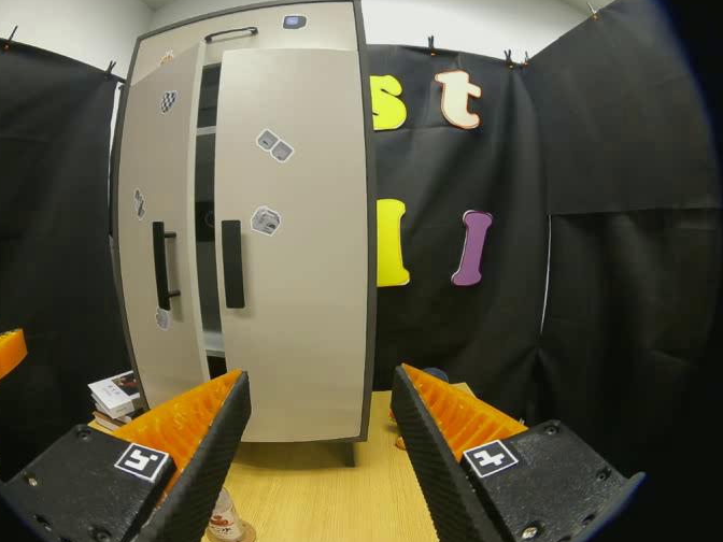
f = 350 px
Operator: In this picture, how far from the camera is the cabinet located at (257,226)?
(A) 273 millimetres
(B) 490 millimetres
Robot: (B)
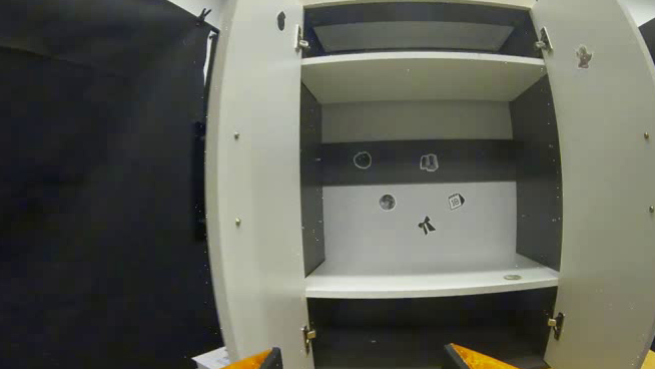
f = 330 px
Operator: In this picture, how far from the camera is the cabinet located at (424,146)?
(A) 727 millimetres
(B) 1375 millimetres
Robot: (A)
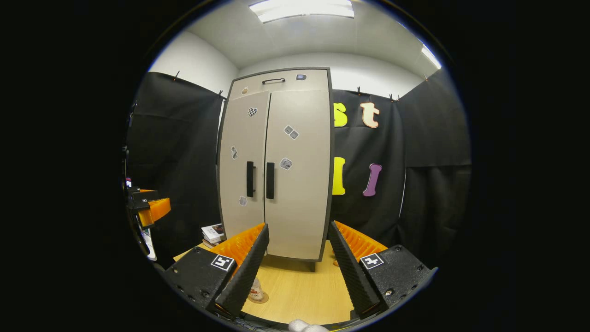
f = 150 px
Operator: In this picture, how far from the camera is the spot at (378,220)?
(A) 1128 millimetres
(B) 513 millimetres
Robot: (A)
